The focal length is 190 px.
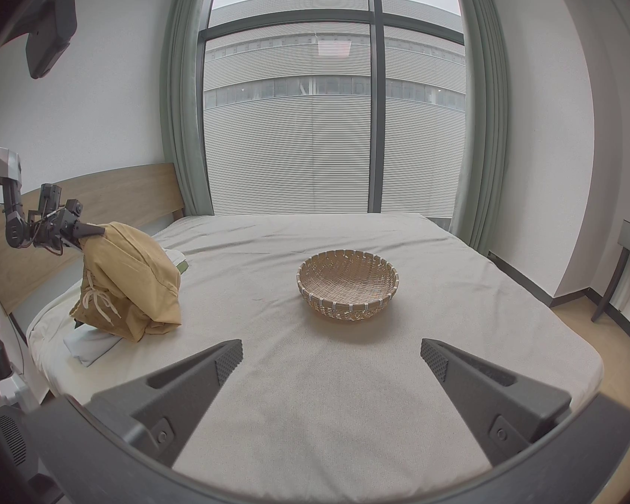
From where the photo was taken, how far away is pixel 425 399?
0.256 m

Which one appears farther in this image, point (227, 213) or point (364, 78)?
point (227, 213)

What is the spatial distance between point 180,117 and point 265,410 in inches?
71.62

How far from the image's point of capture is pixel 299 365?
0.356 meters

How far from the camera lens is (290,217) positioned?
133.7 centimetres

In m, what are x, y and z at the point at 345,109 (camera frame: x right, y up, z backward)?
(0.220, 1.090, -1.248)

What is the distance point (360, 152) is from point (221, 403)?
1.614 meters

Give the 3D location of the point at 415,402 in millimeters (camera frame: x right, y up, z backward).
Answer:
(167, -263, -255)

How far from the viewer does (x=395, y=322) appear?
17.28 inches

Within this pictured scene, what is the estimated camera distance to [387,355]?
0.356 m

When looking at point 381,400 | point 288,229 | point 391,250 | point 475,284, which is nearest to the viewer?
point 381,400

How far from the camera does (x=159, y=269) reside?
419mm

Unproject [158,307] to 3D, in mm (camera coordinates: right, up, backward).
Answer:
(-392, -139, -398)

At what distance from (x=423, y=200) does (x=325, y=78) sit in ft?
4.052

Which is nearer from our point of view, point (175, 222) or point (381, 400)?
point (381, 400)

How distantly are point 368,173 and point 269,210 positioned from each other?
86.9 cm

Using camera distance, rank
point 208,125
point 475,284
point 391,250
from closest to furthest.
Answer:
point 475,284 < point 391,250 < point 208,125

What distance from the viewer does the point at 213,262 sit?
0.776m

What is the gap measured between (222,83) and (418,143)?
64.59 inches

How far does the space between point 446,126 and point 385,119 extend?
509mm

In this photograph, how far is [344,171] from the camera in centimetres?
145.0

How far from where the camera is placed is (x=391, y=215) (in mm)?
1363

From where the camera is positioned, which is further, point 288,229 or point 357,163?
point 357,163
